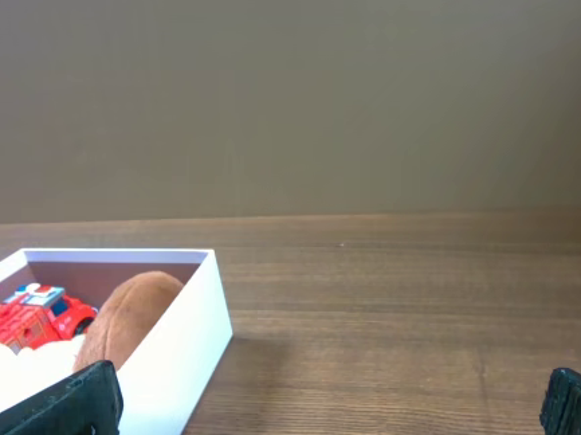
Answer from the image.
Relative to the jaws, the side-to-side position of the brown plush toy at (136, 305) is 15 centimetres to the left.
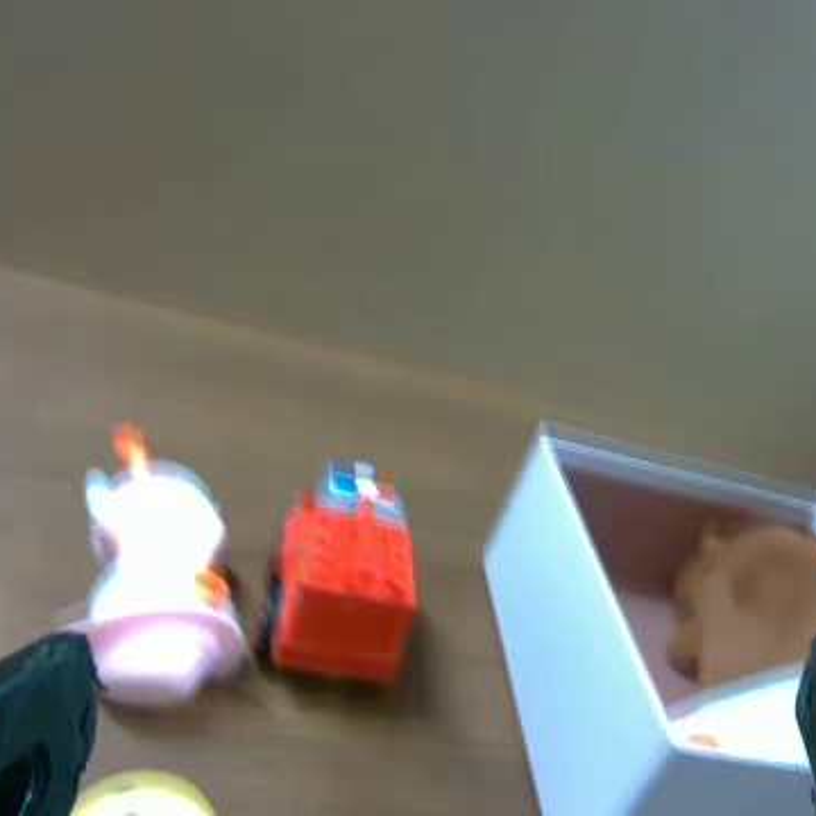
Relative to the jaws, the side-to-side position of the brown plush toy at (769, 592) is 16 centimetres to the right.
